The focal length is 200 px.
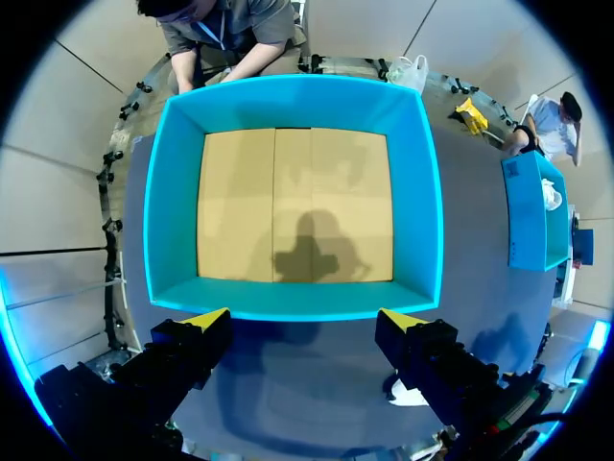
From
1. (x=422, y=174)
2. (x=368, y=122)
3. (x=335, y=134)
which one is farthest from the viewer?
(x=335, y=134)

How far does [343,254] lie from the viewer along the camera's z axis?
338 mm

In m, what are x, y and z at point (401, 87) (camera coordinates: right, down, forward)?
(0.133, -0.204, 0.203)

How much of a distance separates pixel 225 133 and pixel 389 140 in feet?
1.018

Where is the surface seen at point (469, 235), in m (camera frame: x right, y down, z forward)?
(0.368, 0.002, 0.346)

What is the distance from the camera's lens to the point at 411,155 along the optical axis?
25.5 centimetres

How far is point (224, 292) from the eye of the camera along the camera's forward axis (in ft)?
0.869

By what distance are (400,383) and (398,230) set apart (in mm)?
336

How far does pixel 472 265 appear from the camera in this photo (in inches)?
13.63

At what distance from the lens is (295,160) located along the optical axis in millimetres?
338

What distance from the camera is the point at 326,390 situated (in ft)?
1.124

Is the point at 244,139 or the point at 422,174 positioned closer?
the point at 422,174

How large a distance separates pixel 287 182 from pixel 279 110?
12.5 centimetres

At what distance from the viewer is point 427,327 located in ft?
0.215

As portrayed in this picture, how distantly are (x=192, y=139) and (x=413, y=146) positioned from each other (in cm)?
36.4

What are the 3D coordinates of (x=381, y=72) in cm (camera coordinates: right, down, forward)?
(57.7, -123.3, 109.3)

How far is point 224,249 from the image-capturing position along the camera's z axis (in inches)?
13.31

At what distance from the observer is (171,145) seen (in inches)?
9.29

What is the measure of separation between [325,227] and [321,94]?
212 mm

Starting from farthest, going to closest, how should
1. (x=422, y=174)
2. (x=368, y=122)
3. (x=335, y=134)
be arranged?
(x=335, y=134) → (x=368, y=122) → (x=422, y=174)

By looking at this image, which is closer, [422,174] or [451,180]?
[422,174]

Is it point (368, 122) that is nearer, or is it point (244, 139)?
point (368, 122)

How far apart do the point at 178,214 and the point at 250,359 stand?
0.997 ft
